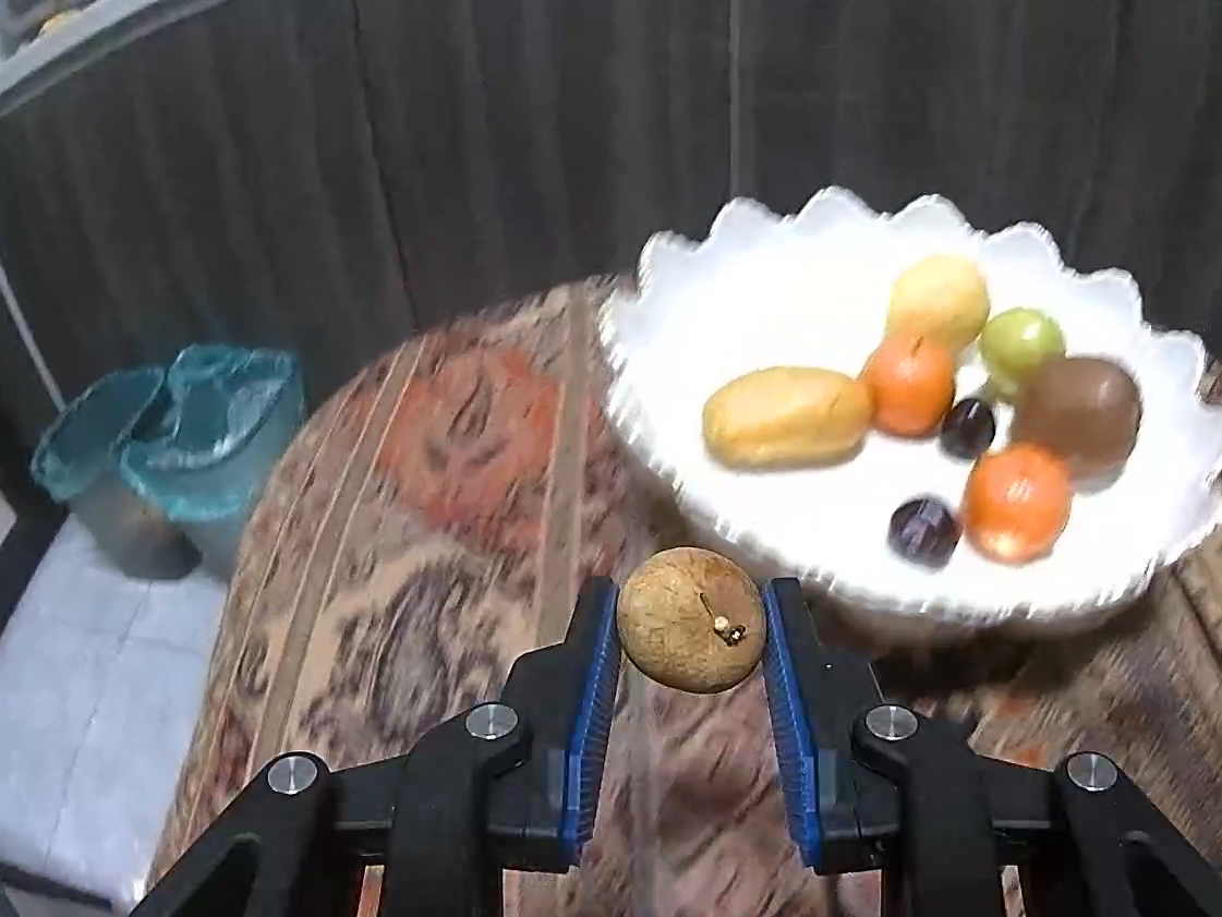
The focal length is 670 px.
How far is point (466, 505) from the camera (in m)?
0.28
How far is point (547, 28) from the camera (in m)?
0.58
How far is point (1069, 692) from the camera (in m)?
0.21
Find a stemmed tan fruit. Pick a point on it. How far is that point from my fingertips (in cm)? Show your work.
Where the fingertips would meet: at (690, 601), depth ≈ 13.1 cm
Stemmed tan fruit: at (691, 632), depth ≈ 10.7 cm
Forward = object depth − fingertip depth = 10.7 − 13.1 = -2.4 cm
Right of the fingertips ≈ 0.0 cm
Down from the fingertips ≈ -0.1 cm
Distance = √(forward² + right² + down²) = √((-2.4)² + 0.0² + (-0.1)²) = 2.4 cm
